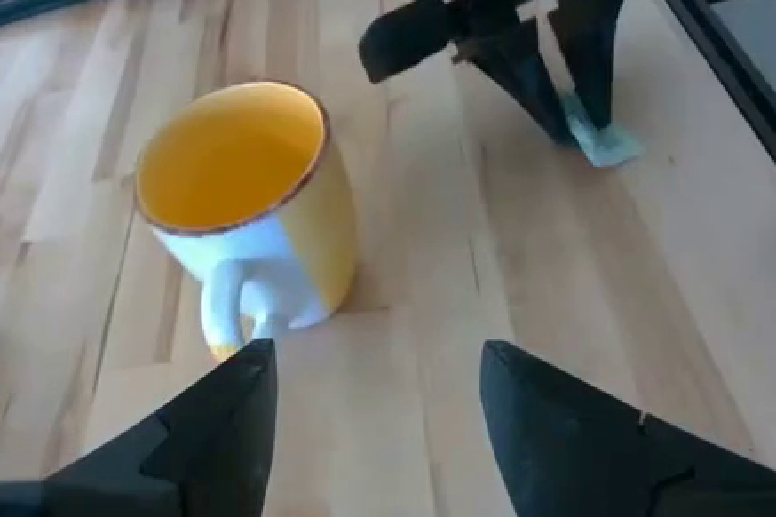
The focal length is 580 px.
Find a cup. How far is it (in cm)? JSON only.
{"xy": [265, 262], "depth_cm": 22.7}
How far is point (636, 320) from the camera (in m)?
0.255
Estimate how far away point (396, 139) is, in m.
0.358
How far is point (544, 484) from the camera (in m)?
0.081
